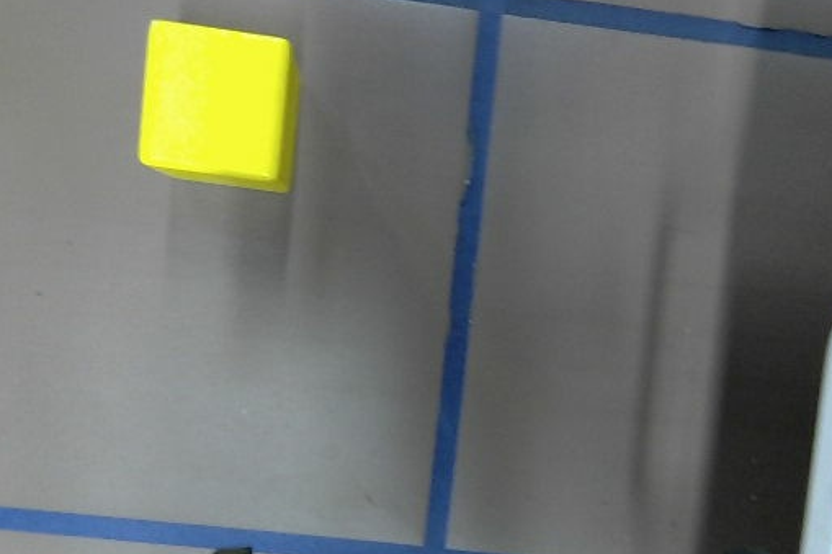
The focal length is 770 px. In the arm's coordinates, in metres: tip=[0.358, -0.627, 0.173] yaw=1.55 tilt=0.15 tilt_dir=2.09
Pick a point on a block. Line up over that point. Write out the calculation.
Block: at (219, 89)
Where the gripper would land: (400, 356)
Offset right in the picture ≈ -0.065 m
Offset up in the picture ≈ 0.106 m
Picture right, in the arm's axes = (cos(yaw), sin(yaw)) = (cos(1.55), sin(1.55)) = (0.021, 1.000)
Picture up, in the arm's axes = (-sin(yaw), cos(yaw)) = (-1.000, 0.021)
Move = offset right × picture right + offset up × picture up = -0.065 × (0.021, 1.000) + 0.106 × (-1.000, 0.021) = (-0.107, -0.063) m
New position = tip + move = (0.358, -0.627) + (-0.107, -0.063) = (0.251, -0.690) m
Distance to move = √((-0.107)² + (-0.063)²) = 0.124 m
Lined up before the move (within 0.02 m)? 0.124 ≥ 0.02, so no
